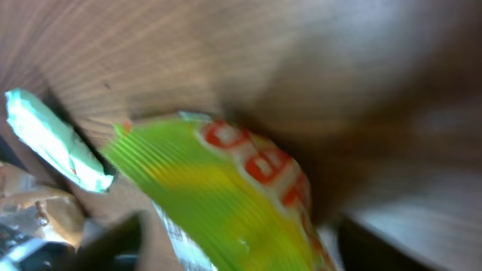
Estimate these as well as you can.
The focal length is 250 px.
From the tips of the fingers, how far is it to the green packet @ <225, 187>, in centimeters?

2.3 centimeters

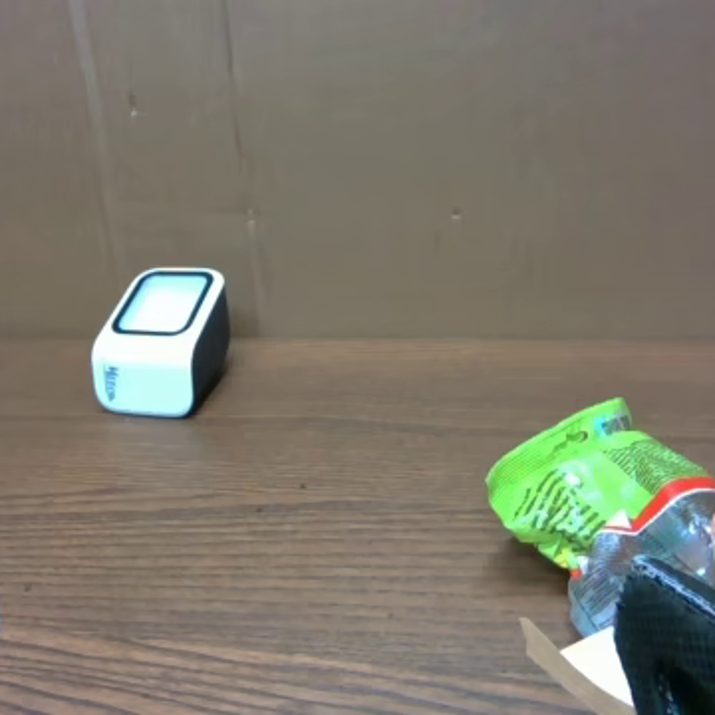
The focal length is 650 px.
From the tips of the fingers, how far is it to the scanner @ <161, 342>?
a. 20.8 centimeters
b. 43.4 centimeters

b

